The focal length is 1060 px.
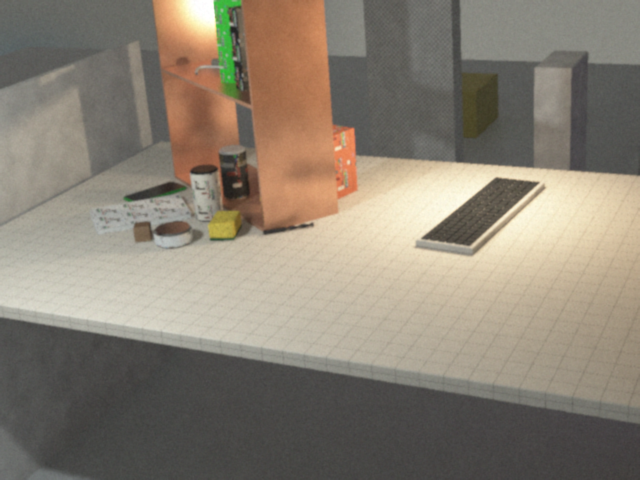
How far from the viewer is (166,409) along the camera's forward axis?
3062mm

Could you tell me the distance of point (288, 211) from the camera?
238.8 cm

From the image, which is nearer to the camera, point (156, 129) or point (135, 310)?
point (135, 310)

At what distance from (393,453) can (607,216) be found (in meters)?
0.875

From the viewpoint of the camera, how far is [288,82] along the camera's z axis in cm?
229.1

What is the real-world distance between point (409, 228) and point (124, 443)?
1.097m

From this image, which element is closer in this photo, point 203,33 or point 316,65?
point 316,65

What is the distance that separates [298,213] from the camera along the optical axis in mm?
2403

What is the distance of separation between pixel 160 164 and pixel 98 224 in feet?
1.584

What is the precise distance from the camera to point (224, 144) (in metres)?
2.828

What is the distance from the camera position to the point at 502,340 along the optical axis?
1826 millimetres

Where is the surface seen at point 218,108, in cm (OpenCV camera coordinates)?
(-26.7, -34.6, 278.8)

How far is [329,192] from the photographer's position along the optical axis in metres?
2.430

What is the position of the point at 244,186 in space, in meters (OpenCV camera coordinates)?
(-0.183, -0.129, 2.562)

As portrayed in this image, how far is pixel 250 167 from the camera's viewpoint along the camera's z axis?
110.28 inches

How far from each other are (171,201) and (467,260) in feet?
2.618

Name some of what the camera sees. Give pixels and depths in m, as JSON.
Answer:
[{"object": "phone", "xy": [156, 192], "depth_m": 2.667}]

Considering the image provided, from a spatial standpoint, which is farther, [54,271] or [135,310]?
[54,271]
